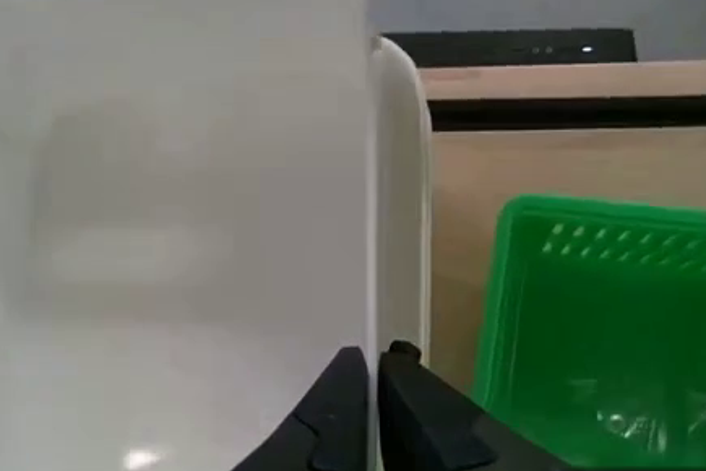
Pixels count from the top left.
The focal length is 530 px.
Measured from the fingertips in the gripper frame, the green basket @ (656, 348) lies 13 cm to the right, 5 cm down and 10 cm forward.
